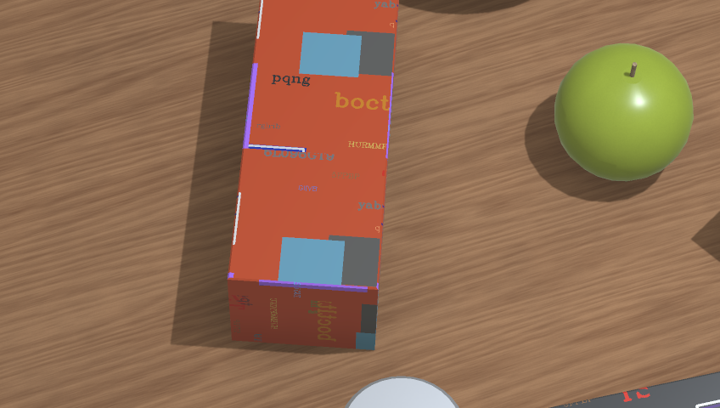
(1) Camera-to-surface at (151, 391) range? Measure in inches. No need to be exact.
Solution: It's about 40 inches away.
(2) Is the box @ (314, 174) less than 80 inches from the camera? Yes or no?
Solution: yes
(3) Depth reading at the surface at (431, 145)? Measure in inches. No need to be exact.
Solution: Roughly 43 inches.
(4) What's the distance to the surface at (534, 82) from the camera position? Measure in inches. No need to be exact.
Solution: Roughly 44 inches.
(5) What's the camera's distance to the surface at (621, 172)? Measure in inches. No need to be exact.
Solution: Maybe 42 inches.
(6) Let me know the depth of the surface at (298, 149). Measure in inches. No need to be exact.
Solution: Somewhere near 40 inches.
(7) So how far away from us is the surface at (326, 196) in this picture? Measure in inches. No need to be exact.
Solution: 40 inches, roughly.
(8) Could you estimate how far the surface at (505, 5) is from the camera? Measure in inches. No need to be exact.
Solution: 45 inches or so.
